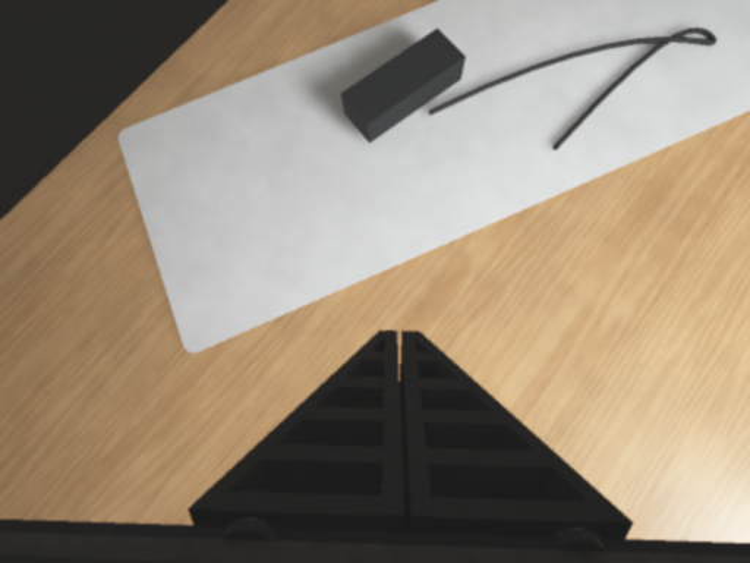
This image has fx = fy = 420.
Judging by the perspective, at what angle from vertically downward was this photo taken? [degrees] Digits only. 14
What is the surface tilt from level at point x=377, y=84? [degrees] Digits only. 0
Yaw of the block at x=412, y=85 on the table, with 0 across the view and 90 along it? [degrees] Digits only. 37
